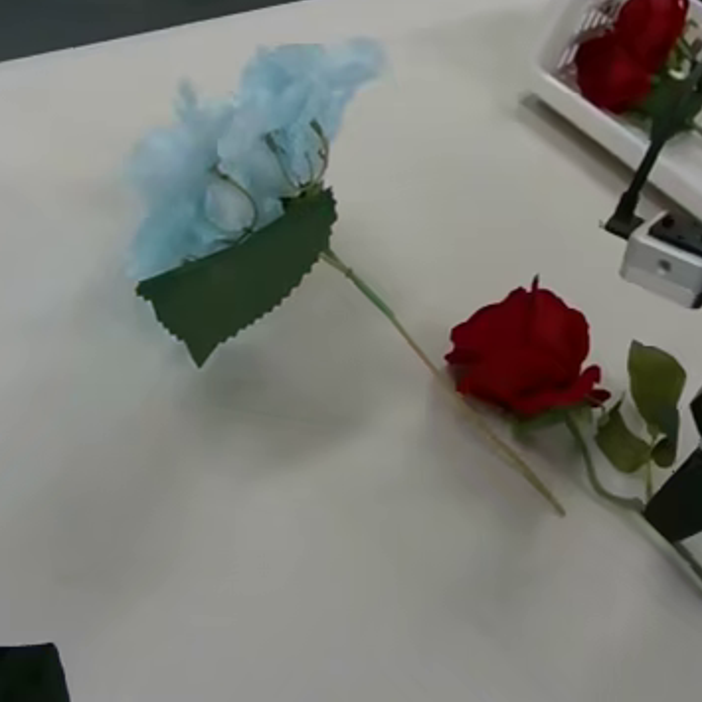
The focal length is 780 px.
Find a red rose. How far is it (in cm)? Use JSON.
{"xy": [525, 347], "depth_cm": 41.3}
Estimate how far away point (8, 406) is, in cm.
33.5
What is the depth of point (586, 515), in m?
0.43
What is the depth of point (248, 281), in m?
0.31
